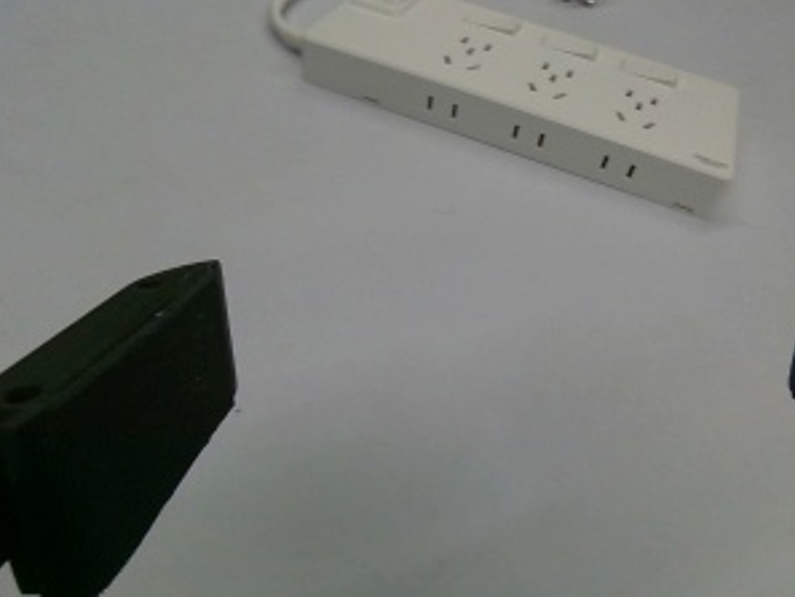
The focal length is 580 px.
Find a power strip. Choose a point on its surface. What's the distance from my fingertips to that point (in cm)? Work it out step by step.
Where the fingertips would meet: at (525, 286), depth: about 11.2 cm
Power strip: at (523, 92), depth: about 27.3 cm
Ahead = object depth - fingertip depth = 27.3 - 11.2 = 16.1 cm
Right of the fingertips: about 1.3 cm
Down from the fingertips: about -8.8 cm
Distance = sqrt(ahead^2 + right^2 + down^2) = sqrt(16.1^2 + 1.3^2 + (-8.8)^2) = 18.4 cm
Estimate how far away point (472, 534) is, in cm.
16.3
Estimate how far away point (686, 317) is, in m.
0.228
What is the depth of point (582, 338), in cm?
21.4
